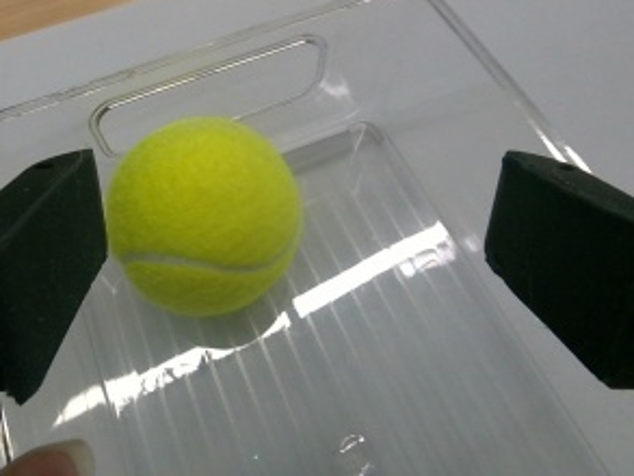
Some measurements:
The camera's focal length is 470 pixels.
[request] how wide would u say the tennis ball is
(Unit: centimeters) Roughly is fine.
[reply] About 6 centimetres.
